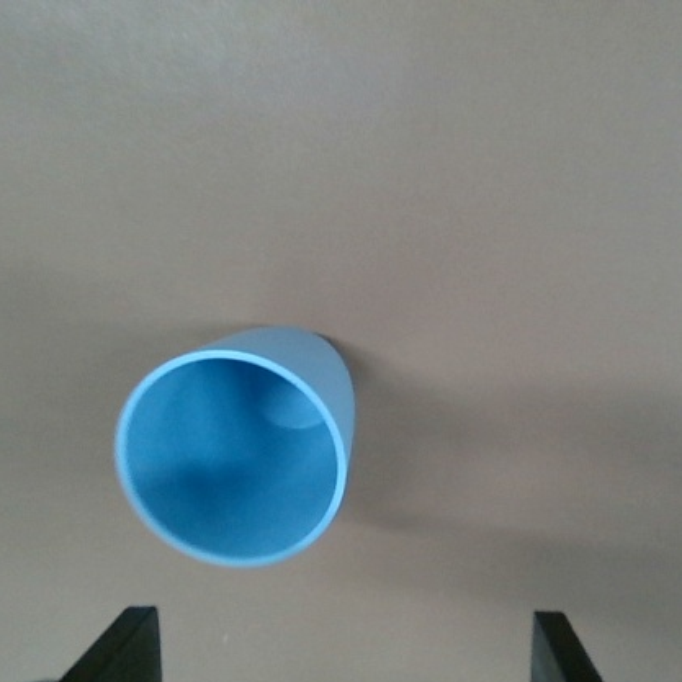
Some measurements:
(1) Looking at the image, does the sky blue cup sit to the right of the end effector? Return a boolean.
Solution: False
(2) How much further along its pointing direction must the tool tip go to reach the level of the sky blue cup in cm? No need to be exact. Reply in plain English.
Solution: It's 13 centimetres.
